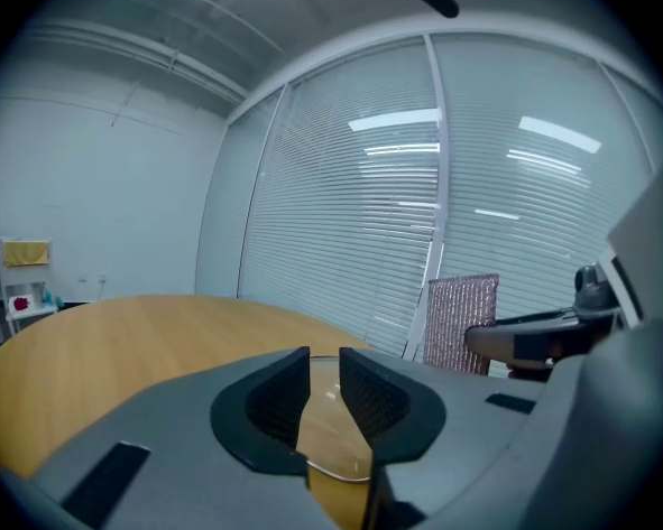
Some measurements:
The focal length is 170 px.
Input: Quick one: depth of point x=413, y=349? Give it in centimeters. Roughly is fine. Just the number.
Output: 46
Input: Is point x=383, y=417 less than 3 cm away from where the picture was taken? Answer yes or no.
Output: No
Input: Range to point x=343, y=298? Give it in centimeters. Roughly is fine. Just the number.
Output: 61
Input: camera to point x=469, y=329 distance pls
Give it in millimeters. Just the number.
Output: 135
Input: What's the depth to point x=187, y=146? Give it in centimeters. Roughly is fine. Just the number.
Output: 122
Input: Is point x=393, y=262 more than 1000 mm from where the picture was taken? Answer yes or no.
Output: No
